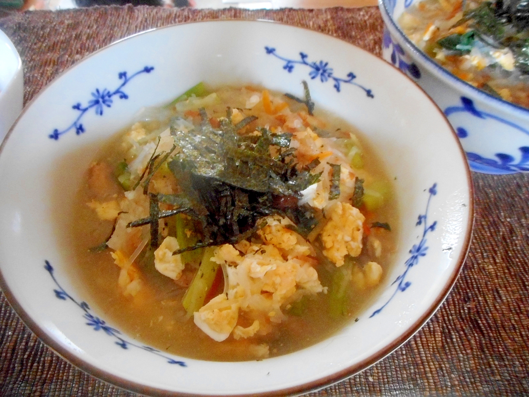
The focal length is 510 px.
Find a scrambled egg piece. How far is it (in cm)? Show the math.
Location: (265, 278)
Opposite edges: (213, 260), (320, 291)
Size in pixels = √((320 - 213)² + (291 - 260)²) = 111 px
Actual size ≈ 4.6 cm
Distance from the camera = focal length · actual size / size in pixels = 510 · 4.6 / 111 = 21.1 cm
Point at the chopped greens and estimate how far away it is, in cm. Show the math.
Location: (459, 42)
Opposite edges: (439, 44), (473, 41)
Size in pixels = √((473 - 439)² + (44 - 41)²) = 34 px
Actual size ≈ 1.8 cm
Distance from the camera = focal length · actual size / size in pixels = 510 · 1.8 / 34 = 27.0 cm
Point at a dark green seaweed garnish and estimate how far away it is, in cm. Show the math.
Location: (230, 182)
Opposite edges: (145, 186), (338, 176)
Size in pixels = √((338 - 145)² + (186 - 176)²) = 193 px
Actual size ≈ 8.5 cm
Distance from the camera = focal length · actual size / size in pixels = 510 · 8.5 / 193 = 22.5 cm
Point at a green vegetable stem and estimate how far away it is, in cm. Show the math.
Location: (200, 283)
Opposite edges: (188, 315), (215, 247)
Size in pixels = √((215 - 188)² + (315 - 247)²) = 73 px
Actual size ≈ 3.1 cm
Distance from the camera = focal length · actual size / size in pixels = 510 · 3.1 / 73 = 21.7 cm
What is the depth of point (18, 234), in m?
0.191
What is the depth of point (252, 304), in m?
0.212
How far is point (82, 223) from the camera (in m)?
0.238
